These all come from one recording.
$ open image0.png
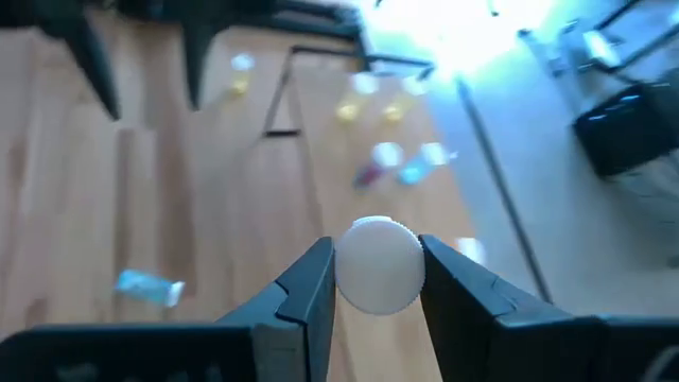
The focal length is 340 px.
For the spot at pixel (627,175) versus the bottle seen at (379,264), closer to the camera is the bottle seen at (379,264).
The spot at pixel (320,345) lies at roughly 0.08 m from the camera.
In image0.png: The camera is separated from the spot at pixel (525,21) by 2.78 m.
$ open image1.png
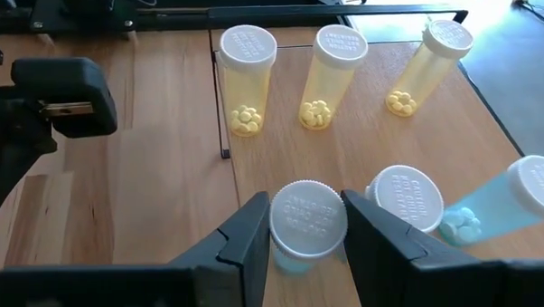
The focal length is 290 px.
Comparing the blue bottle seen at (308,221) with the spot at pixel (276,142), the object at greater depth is the spot at pixel (276,142).
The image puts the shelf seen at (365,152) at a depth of 0.18 m.
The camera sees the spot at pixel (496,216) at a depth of 0.13 m.
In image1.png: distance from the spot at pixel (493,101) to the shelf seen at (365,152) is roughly 1.88 m
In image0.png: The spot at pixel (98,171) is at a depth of 0.42 m.
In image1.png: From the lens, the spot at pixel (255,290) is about 0.07 m away.
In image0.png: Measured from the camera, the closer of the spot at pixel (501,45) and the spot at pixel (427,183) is the spot at pixel (427,183).
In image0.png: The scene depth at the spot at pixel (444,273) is 0.08 m.
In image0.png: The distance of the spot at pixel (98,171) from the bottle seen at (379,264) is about 0.46 m.
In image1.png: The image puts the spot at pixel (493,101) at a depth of 1.61 m.
